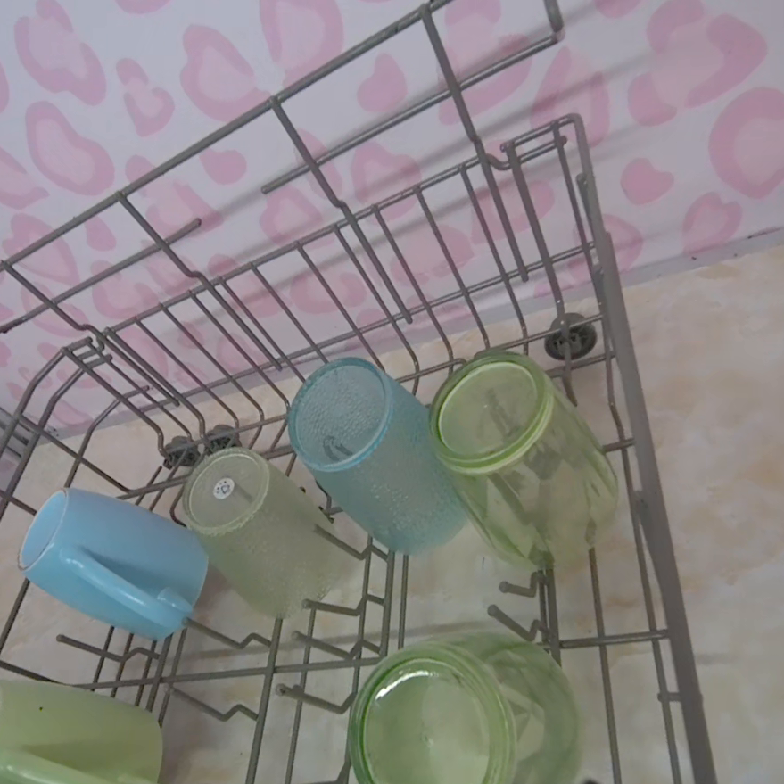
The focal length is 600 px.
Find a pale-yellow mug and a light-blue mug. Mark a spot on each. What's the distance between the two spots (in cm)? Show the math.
Pale-yellow mug: pixel (44, 760), depth ≈ 32.7 cm
Light-blue mug: pixel (120, 563), depth ≈ 40.4 cm
Gap in the image plane ≈ 9.1 cm
Depth gap = 40.4 − 32.7 = 7.7 cm
Straight-line distance = √(gap in the image plane² + depth gap²) = √(9.1² + 7.7²) = 11.9 cm
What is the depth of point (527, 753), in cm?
21.5
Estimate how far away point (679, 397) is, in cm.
39.8
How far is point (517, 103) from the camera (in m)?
0.413
